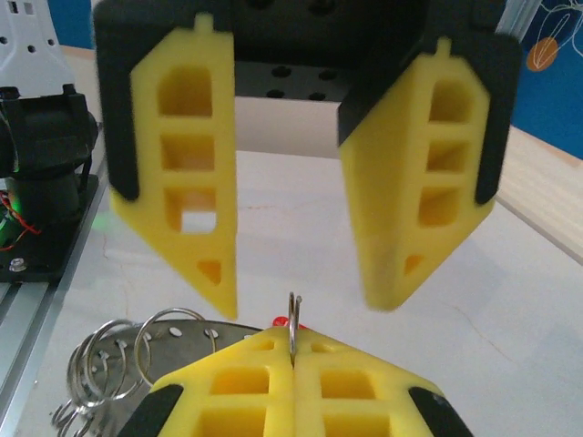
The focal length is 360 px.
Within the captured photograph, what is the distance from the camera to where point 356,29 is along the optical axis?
0.10 metres

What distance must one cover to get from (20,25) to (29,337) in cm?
25.0

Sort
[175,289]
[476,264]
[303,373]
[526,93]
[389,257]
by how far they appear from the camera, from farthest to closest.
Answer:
[526,93], [476,264], [175,289], [389,257], [303,373]

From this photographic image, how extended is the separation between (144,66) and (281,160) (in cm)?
60.7

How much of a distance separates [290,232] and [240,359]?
0.40 metres

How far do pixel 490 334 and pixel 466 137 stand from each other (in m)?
0.38

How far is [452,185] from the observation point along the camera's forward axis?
0.09 m

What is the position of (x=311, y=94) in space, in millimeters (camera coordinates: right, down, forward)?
(8, -45, 130)

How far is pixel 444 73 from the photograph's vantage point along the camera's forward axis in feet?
0.26

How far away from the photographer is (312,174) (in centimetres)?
64.4

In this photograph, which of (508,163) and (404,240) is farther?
(508,163)

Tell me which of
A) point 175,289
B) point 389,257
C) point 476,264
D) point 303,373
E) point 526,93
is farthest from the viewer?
point 526,93

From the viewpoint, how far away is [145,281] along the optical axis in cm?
35.3

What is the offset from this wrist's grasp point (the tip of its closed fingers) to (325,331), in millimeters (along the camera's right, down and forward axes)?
(33, 76, 251)

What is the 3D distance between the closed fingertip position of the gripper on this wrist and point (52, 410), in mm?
240

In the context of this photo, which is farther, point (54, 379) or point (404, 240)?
point (54, 379)

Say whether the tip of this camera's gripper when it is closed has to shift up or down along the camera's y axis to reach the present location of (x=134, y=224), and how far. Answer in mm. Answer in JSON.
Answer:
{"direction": "up", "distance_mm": 32}

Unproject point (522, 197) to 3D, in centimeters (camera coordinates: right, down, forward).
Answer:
(45.4, -4.2, 69.2)

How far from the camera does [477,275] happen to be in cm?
47.5

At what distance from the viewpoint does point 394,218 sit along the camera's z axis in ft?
0.29

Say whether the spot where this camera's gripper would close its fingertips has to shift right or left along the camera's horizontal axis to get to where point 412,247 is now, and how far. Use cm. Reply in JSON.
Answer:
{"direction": "right", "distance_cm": 2.8}

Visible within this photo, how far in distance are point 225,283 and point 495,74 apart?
0.253ft

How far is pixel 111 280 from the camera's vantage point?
1.135ft

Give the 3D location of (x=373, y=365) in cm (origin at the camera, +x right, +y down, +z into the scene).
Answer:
(1.7, 3.0, 7.2)

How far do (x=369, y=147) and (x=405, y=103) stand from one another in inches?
0.90

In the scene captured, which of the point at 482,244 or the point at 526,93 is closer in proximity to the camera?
the point at 482,244

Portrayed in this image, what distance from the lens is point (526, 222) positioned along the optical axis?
67.5 cm
